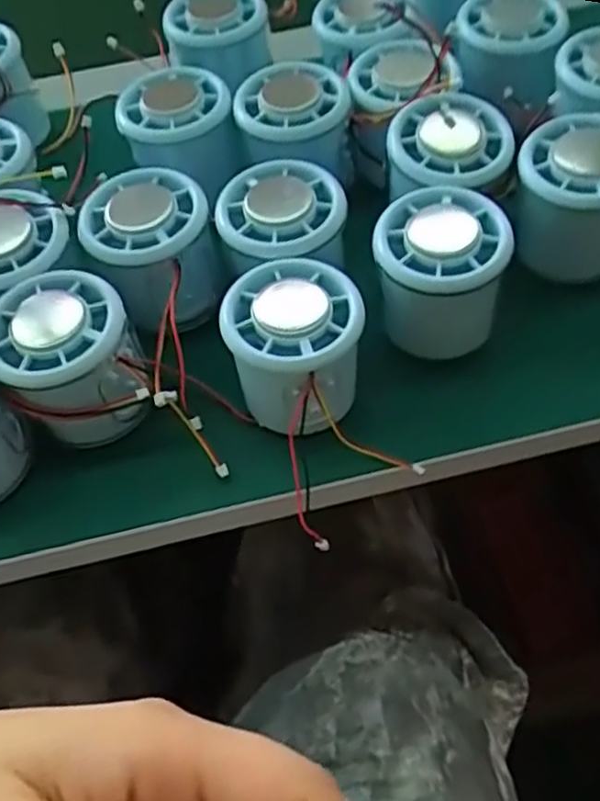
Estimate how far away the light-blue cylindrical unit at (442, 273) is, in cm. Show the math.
Opposite edges: (442, 185), (442, 360)
True size ≈ 7.7 cm
Apparent size = 360 - 185 = 175 px
Focal length ≈ 740 px
Distance from the camera = focal length · true size / apparent size = 740 · 7.7 / 175 = 32.6 cm
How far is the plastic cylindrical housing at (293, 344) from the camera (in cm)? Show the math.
Opposite edges: (286, 258), (286, 434)
True size ≈ 7.3 cm
Apparent size = 434 - 258 = 176 px
Distance from the camera = focal length · true size / apparent size = 740 · 7.3 / 176 = 30.7 cm
